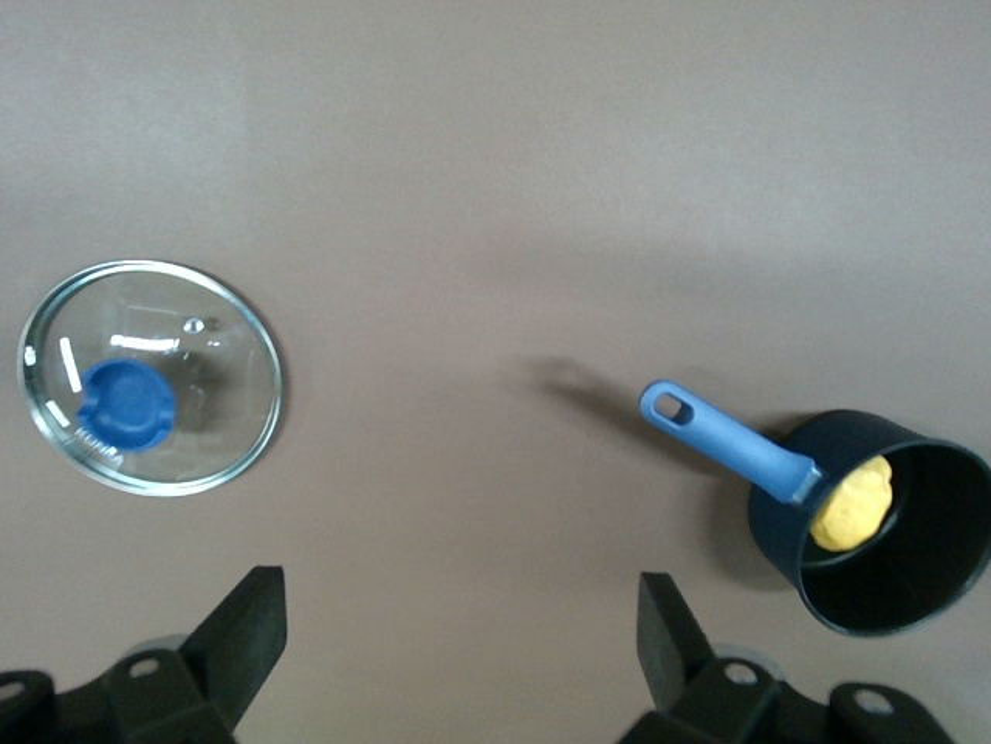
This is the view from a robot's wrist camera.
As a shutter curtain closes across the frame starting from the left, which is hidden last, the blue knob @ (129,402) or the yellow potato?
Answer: The yellow potato.
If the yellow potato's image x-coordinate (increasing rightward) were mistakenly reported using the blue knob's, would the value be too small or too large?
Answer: Too small.
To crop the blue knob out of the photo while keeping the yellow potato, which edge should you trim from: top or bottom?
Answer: Top.
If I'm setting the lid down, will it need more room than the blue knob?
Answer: Yes.
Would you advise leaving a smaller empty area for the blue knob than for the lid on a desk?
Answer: Yes.
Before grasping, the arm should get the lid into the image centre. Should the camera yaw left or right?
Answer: Left.
